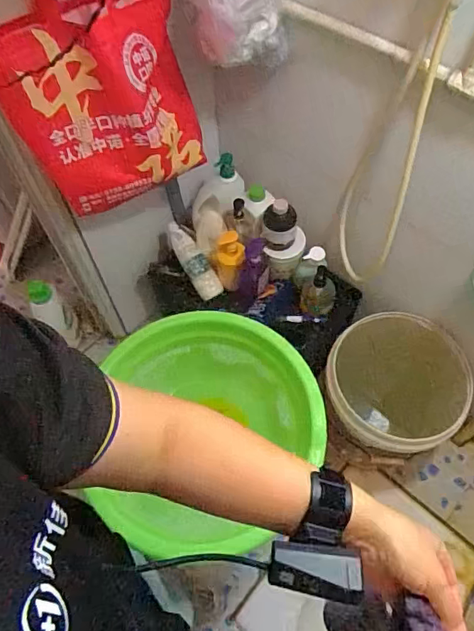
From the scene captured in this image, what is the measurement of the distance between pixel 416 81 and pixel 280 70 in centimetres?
28.9

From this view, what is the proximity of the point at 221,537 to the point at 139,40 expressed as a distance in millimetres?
816

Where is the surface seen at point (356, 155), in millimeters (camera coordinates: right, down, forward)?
(273, -367, 1026)

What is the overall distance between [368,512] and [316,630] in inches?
37.90

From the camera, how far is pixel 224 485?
372mm

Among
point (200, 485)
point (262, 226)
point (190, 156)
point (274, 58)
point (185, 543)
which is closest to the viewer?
point (200, 485)

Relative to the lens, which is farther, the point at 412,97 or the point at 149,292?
the point at 149,292

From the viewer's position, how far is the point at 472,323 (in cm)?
108.5

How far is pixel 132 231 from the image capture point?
4.103ft

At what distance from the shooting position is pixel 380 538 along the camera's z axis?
381 mm

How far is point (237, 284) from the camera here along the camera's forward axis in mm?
1199

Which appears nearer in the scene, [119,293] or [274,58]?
[274,58]

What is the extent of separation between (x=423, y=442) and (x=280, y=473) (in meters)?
0.692

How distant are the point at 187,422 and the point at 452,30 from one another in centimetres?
64.3

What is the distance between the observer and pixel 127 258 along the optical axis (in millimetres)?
1286

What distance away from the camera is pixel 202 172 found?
1143 millimetres

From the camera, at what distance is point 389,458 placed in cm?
111.3

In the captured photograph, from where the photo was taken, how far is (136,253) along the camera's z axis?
1268 millimetres

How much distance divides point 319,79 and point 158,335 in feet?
1.962

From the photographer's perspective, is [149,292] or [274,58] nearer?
[274,58]

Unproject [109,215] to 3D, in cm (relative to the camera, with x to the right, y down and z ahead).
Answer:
(-34.6, -27.4, 124.3)

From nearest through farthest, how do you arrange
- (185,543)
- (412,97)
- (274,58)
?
(185,543) → (412,97) → (274,58)

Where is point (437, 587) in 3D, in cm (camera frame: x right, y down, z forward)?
(15.8, 21.3, 37.1)
